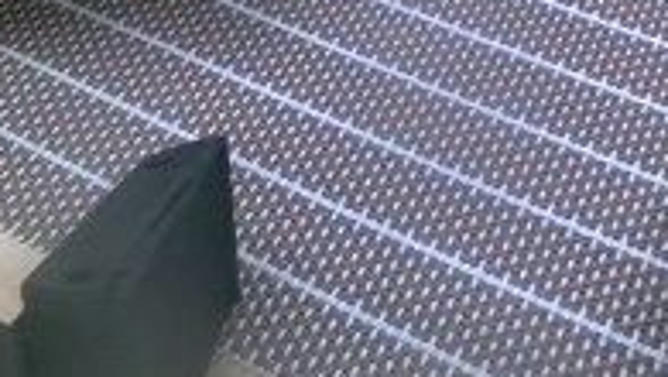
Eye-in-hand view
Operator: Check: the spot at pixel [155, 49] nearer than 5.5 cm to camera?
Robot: no
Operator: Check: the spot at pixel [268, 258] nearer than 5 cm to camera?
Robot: no
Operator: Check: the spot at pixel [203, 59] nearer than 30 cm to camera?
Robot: yes
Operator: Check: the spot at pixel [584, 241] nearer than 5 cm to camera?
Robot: no
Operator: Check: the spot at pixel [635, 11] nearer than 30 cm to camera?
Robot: yes
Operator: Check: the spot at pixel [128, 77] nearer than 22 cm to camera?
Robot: yes
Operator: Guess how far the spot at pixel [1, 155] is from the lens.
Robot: 12.3 cm
